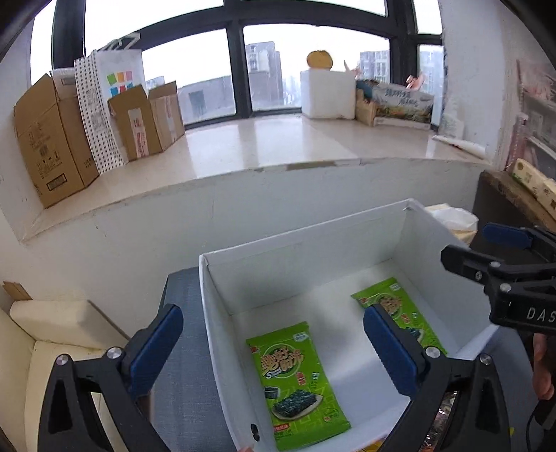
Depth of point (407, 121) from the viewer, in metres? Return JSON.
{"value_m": 0.628}

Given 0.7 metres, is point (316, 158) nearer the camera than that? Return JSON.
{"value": true}

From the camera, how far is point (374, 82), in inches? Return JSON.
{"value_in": 21.3}

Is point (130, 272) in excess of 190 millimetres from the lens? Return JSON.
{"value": true}

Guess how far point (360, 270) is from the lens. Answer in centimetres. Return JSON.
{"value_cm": 32.0}

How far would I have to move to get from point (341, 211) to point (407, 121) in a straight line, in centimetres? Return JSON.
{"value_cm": 53.0}

